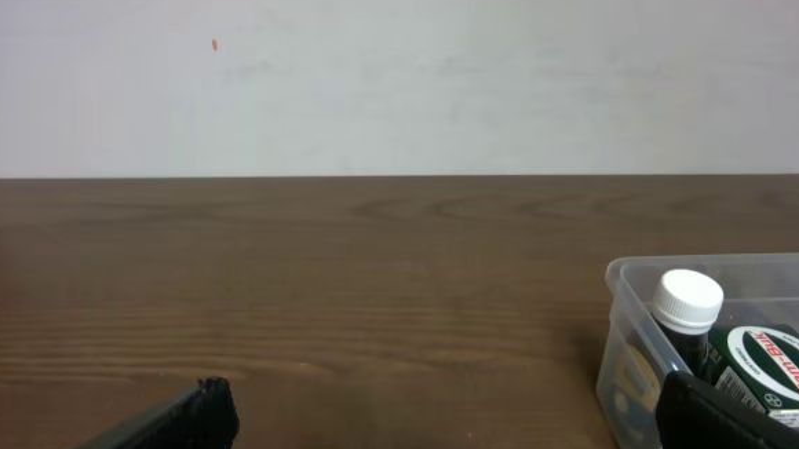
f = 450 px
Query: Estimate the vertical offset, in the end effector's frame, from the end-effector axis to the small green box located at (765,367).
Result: Move 0.099 m down.
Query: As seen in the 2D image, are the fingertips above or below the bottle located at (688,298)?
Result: The fingertips appear below the bottle located at (688,298) in the 2D image.
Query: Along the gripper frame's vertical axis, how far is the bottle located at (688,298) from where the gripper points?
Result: It's 0.051 m down.
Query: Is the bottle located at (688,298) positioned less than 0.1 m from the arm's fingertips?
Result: No.
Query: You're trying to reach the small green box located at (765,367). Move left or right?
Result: Right!
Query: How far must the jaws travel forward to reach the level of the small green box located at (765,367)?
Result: Looks like 0.119 m.
